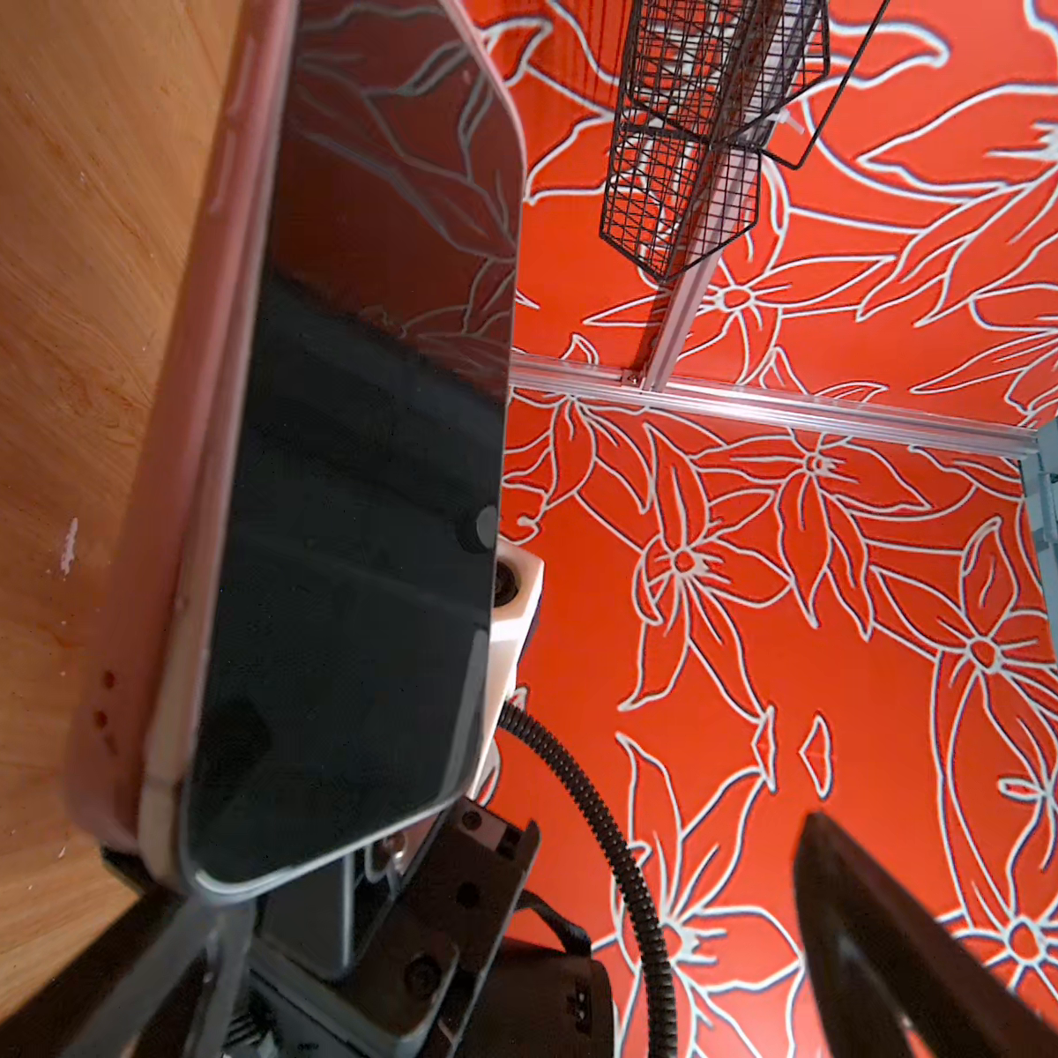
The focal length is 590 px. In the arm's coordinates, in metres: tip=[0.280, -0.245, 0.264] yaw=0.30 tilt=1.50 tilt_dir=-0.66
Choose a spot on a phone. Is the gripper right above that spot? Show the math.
Phone: pixel (293, 729)
Where the gripper would land: (370, 833)
Gap right in the image ≈ 0.017 m, after correcting for the viewing angle (in raw pixels, the point is left of the landing spot)
Gap up in the image ≈ 0.017 m
Image right, in the arm's axes = (cos(yaw), sin(yaw)) = (cos(0.30), sin(0.30)) = (0.955, 0.296)
Image up, in the arm's axes = (-sin(yaw), cos(yaw)) = (-0.296, 0.955)
Move = gap right * image right + gap up * image up = 0.017 * (0.955, 0.296) + 0.017 * (-0.296, 0.955) = (0.011, 0.021) m
Goal = tip + move = (0.280, -0.245) + (0.011, 0.021) = (0.291, -0.224) m
Distance to move = sqrt(0.011^2 + 0.021^2) = 0.024 m
Lined up (within 0.02 m)? 0.024 >= 0.02, so no
